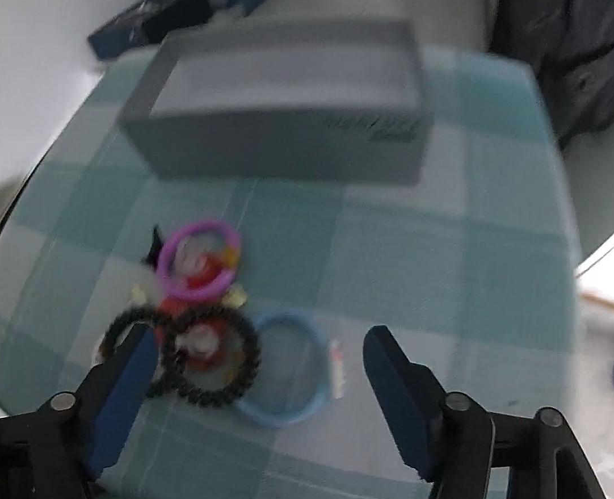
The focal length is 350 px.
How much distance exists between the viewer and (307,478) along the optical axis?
0.471 ft

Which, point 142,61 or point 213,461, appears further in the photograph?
point 142,61

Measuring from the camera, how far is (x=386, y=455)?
0.145 m

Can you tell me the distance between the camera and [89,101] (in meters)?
0.295

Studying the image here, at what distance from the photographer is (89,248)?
21.4cm

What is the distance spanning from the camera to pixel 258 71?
0.246 m

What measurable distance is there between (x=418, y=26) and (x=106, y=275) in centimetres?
127.8

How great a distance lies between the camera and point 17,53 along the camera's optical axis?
59.8 cm

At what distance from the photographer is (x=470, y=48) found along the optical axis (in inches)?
37.23

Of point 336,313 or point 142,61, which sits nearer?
point 336,313

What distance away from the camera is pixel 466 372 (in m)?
0.157

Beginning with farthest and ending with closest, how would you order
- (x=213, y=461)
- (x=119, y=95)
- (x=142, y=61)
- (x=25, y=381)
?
1. (x=142, y=61)
2. (x=119, y=95)
3. (x=25, y=381)
4. (x=213, y=461)

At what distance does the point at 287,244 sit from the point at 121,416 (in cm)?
14.0

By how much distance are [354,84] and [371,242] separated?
13.2 centimetres

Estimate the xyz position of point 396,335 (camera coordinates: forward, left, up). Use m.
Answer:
(0.171, -0.047, -0.044)

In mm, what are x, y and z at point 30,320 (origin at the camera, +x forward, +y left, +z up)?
(191, 198, -55)

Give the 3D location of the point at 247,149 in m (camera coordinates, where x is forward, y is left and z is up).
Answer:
(0.197, 0.034, 0.058)

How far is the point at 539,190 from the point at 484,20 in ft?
4.367

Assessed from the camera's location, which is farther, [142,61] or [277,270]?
[142,61]

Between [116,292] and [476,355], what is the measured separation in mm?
214

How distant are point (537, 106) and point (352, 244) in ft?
0.684

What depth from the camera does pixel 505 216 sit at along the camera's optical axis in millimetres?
192

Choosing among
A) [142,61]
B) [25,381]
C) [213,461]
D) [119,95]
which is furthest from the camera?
[142,61]
